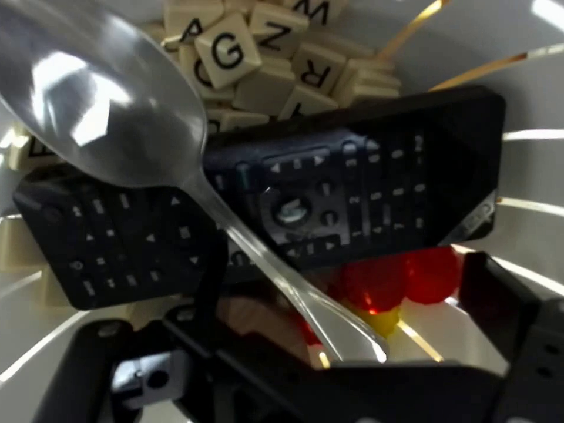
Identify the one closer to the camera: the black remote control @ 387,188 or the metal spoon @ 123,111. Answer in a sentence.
It's the metal spoon.
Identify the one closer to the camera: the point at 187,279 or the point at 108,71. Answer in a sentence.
It's the point at 108,71.
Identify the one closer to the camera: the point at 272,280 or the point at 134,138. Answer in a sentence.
It's the point at 134,138.
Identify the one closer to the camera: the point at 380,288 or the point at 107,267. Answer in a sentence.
It's the point at 107,267.
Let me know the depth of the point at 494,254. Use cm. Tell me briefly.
17.8 cm.
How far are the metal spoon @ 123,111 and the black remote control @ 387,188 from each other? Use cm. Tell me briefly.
About 8.7 cm, straight-line.
